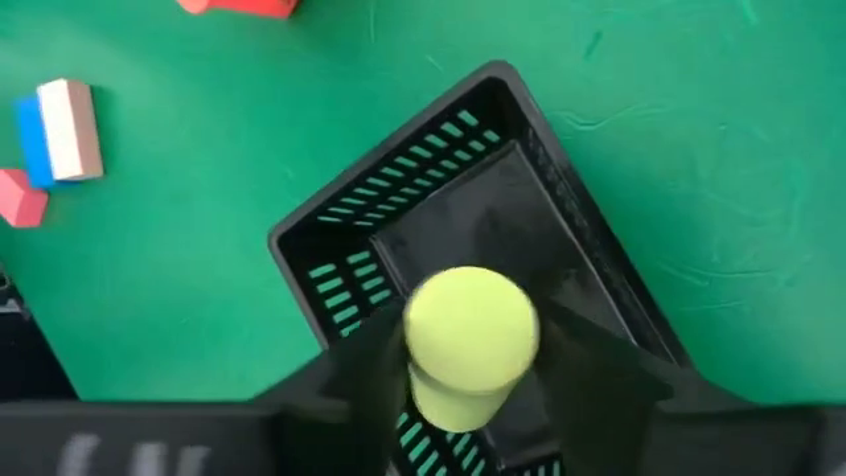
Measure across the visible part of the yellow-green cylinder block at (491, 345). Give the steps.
Physical span ~ 2.6 cm
Endpoints: (410, 355), (538, 340)
Span in the image = sqrt((538 - 410)**2 + (355 - 340)**2) = 129 px
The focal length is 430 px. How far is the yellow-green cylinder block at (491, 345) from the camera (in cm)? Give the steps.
Distance from the camera = focal length * physical span / span in the image = 430 * 2.6 / 129 = 8.7 cm
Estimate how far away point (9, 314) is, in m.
0.335
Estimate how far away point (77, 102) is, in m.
0.270
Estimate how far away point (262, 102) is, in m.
0.227
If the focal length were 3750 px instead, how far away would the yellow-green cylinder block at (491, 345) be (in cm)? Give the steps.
Distance from the camera = focal length * physical span / span in the image = 3750 * 2.6 / 129 = 75.6 cm
